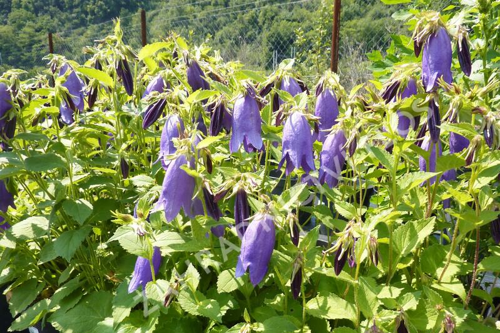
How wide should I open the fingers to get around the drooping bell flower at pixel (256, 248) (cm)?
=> 2.8cm
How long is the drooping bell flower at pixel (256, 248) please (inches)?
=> 2.4in
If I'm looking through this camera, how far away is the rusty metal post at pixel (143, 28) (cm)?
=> 308.4cm
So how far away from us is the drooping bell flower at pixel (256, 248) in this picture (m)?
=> 0.546m
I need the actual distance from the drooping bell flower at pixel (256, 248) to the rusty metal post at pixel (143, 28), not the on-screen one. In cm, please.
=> 278.2cm
